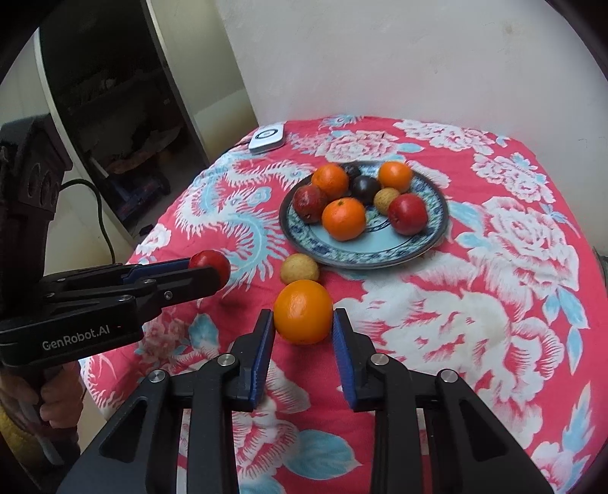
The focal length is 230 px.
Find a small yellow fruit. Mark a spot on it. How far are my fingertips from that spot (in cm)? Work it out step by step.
Where the fingertips would meet: at (306, 320), depth ~ 12.9 cm
Small yellow fruit: at (298, 266), depth ~ 15.1 cm
Forward = object depth - fingertip depth = 15.1 - 12.9 = 2.2 cm
Right of the fingertips ~ -0.5 cm
Down from the fingertips ~ -2.9 cm
Total distance = sqrt(forward**2 + right**2 + down**2) = sqrt(2.2**2 + (-0.5)**2 + (-2.9)**2) = 3.7 cm
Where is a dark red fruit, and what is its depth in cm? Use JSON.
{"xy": [408, 217], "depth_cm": 15.2}
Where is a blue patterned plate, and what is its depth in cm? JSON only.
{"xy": [379, 247], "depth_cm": 16.9}
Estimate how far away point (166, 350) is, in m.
0.15
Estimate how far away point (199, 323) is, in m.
0.16
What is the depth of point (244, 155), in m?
0.37
